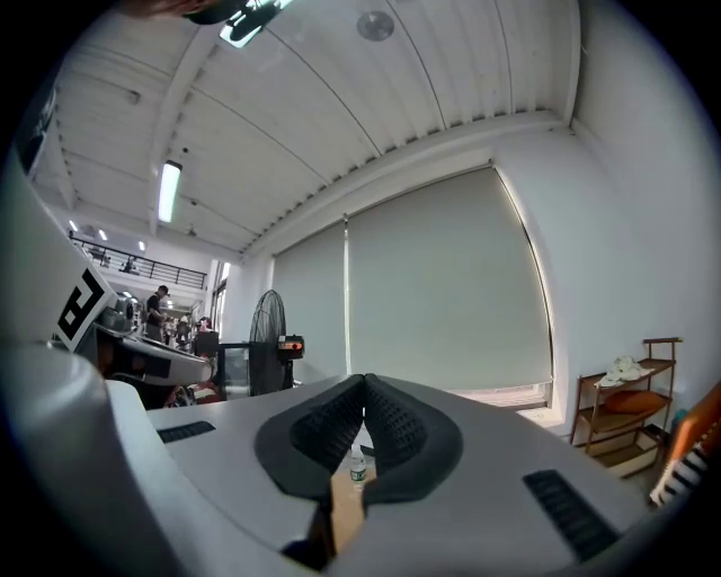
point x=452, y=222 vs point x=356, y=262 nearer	point x=452, y=222
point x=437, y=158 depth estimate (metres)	1.60
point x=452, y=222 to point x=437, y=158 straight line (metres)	0.80
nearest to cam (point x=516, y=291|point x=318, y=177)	point x=516, y=291
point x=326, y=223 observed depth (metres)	2.64
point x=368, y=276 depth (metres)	2.06
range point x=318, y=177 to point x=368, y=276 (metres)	1.64
